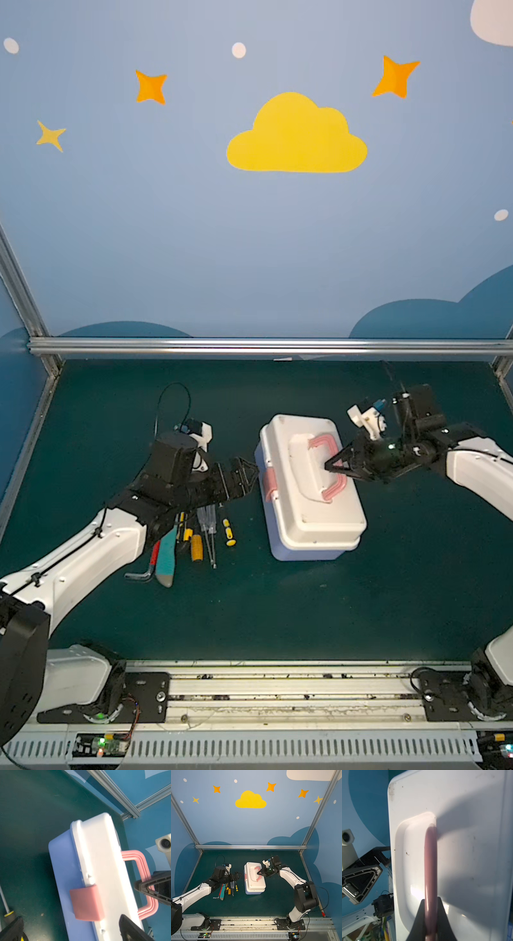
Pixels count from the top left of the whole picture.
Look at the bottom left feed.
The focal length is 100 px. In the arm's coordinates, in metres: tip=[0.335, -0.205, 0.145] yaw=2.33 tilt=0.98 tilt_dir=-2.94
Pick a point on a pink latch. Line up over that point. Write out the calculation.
Pink latch: at (85, 903)
Where the gripper would land: (29, 905)
Gap right in the picture ≈ 0.047 m
Gap up in the picture ≈ 0.007 m
Picture right, in the arm's axes = (cos(yaw), sin(yaw)) = (cos(2.33), sin(2.33)) = (-0.688, 0.725)
Picture up, in the arm's axes = (-sin(yaw), cos(yaw)) = (-0.725, -0.688)
Move = gap right × picture right + gap up × picture up = 0.047 × (-0.688, 0.725) + 0.007 × (-0.725, -0.688) = (-0.037, 0.029) m
Goal = tip + move = (0.335, -0.205) + (-0.037, 0.029) = (0.298, -0.176) m
Length of the move = √((-0.037)² + 0.029²) = 0.047 m
Already lined up (within 0.02 m)? 0.047 ≥ 0.02, so no
